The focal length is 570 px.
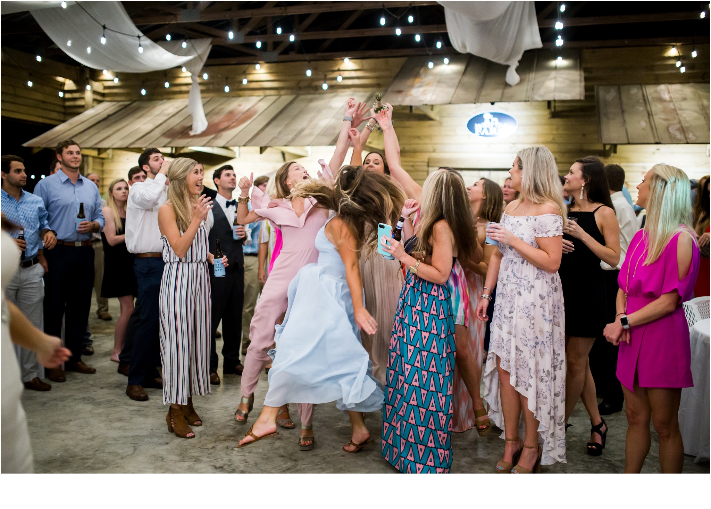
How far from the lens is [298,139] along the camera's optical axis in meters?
8.02

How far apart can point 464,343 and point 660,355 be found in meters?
1.17

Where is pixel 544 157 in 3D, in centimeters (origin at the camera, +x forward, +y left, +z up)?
(287, -95, 49)

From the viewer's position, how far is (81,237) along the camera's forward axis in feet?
15.4

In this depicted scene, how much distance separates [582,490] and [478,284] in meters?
1.49

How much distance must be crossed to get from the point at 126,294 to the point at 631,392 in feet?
13.5

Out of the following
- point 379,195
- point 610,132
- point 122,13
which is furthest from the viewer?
point 610,132

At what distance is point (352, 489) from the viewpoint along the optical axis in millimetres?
2656

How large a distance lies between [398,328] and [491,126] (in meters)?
6.67

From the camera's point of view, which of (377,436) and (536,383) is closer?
(536,383)

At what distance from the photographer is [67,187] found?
468 centimetres

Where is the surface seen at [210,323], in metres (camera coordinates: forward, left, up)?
(3.61, 0.92, -0.44)

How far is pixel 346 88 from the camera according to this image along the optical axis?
9.71 metres

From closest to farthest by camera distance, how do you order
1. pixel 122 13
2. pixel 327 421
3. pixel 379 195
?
pixel 379 195
pixel 327 421
pixel 122 13

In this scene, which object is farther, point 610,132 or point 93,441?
point 610,132

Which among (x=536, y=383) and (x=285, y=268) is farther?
(x=285, y=268)

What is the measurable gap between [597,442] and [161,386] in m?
3.18

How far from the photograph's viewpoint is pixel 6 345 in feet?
5.65

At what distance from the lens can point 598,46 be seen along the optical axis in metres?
8.38

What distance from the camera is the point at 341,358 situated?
9.73 ft

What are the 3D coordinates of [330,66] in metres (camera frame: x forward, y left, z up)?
(9.84, 0.44, 3.25)

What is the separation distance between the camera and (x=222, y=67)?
34.3 feet

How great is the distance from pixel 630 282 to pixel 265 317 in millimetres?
1996
